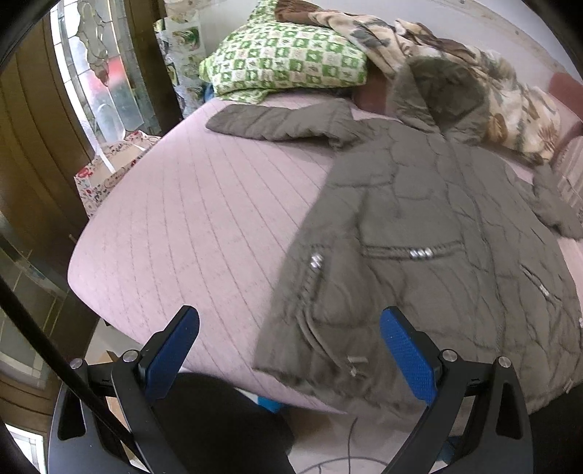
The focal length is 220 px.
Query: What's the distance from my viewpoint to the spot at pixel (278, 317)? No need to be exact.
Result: about 7 inches
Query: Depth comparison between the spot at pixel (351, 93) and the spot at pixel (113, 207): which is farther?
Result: the spot at pixel (351, 93)
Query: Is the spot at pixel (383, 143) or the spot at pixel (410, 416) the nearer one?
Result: the spot at pixel (410, 416)
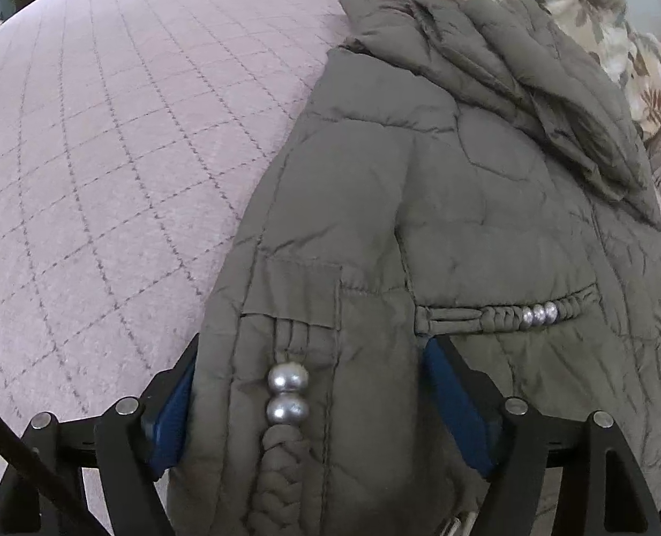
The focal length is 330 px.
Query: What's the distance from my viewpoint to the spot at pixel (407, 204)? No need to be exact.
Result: about 6 inches
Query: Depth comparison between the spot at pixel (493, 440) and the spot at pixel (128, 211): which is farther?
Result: the spot at pixel (128, 211)
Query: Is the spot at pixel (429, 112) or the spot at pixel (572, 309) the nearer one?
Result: the spot at pixel (572, 309)
